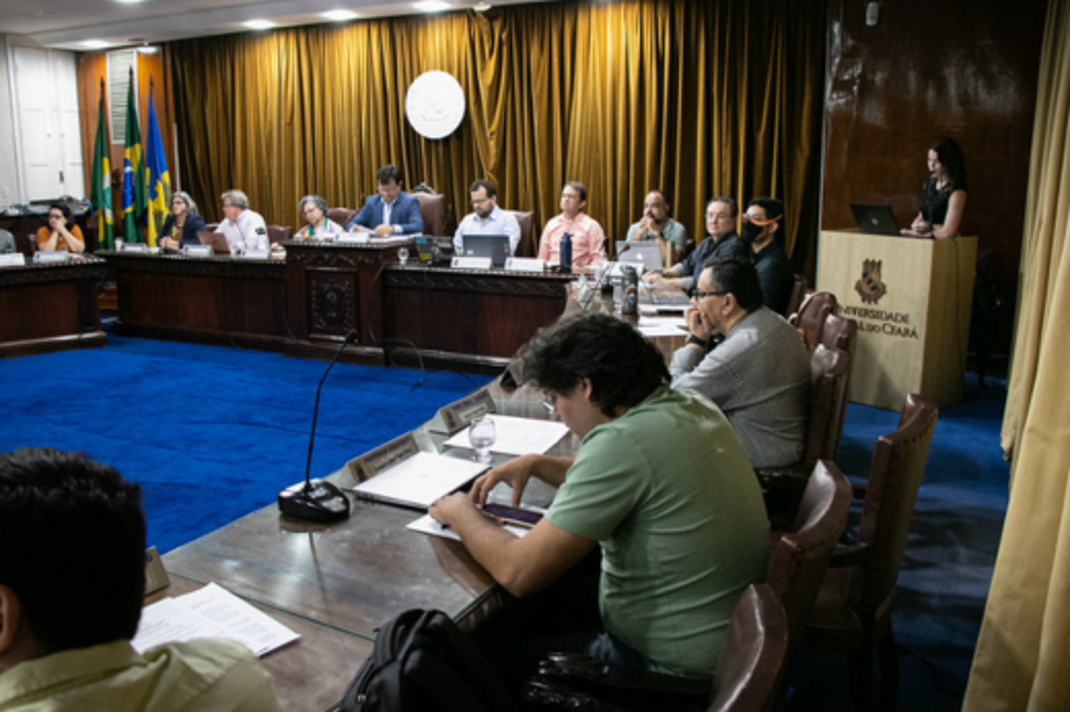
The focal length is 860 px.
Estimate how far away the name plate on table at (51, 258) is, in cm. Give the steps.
Endpoints: (33, 257), (70, 257)
Actual span ≈ 28.4 cm
Apparent span = 70 − 33 = 37 px
Depth = focal length × actual span / apparent span = 860 × 28.4 / 37 = 660.1 cm
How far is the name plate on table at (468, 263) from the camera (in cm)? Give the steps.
Endpoints: (451, 262), (492, 263)
Actual span ≈ 27.6 cm
Apparent span = √((492 − 451)² + (263 − 262)²) = 41 px
Depth = focal length × actual span / apparent span = 860 × 27.6 / 41 = 578.9 cm
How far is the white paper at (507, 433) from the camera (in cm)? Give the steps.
Endpoints: (443, 443), (568, 430)
Actual span ≈ 33.5 cm
Apparent span = √((568 − 443)² + (443 − 430)²) = 126 px
Depth = focal length × actual span / apparent span = 860 × 33.5 / 126 = 228.7 cm
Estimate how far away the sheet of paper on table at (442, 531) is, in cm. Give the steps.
Endpoints: (409, 522), (522, 536)
Actual span ≈ 22.5 cm
Apparent span = √((522 − 409)² + (536 − 522)²) = 114 px
Depth = focal length × actual span / apparent span = 860 × 22.5 / 114 = 169.7 cm
